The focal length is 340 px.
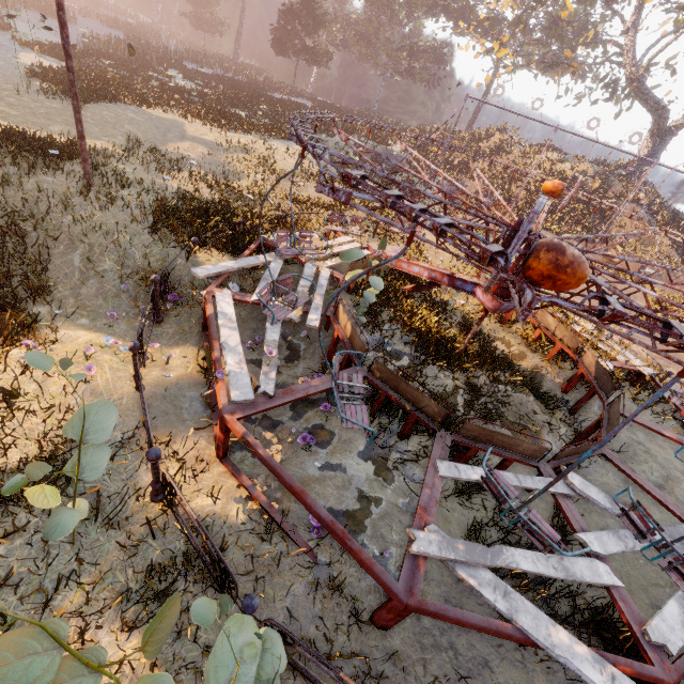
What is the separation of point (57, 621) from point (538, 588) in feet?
20.3

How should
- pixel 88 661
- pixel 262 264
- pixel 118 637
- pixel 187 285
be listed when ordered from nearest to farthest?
pixel 88 661 → pixel 118 637 → pixel 187 285 → pixel 262 264

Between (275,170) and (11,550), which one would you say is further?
(275,170)

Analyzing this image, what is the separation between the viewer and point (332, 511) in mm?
5145

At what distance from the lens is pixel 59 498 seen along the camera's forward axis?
2.69 meters

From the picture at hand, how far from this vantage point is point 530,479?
544 cm

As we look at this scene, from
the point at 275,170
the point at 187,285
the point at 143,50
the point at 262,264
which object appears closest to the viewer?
the point at 187,285

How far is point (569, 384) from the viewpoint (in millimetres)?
9219

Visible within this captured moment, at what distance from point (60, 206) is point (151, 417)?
6.17 meters

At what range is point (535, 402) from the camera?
8.41 metres

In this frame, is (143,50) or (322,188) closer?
(322,188)

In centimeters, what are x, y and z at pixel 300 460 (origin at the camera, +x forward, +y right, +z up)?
(573, -69, -198)

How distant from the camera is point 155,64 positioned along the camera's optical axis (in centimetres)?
2834

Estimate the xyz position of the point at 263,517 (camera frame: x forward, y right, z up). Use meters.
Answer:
(4.91, -1.13, -2.53)

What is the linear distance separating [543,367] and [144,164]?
578 inches

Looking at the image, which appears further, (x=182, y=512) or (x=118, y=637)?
(x=182, y=512)

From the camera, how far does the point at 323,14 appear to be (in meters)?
36.9

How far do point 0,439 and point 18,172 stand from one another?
24.9 ft

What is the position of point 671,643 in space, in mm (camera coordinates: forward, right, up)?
(4059, 3913, -3583)

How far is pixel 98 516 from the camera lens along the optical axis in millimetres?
4453

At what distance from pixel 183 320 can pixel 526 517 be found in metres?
7.39

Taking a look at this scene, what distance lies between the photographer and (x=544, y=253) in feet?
10.3

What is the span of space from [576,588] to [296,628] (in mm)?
4293
